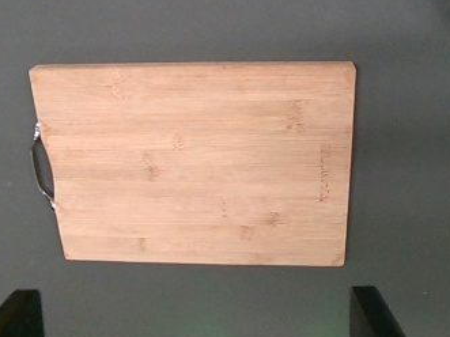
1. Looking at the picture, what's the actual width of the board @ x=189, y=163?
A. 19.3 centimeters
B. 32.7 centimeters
B
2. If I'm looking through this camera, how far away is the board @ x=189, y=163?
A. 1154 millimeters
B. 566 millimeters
B
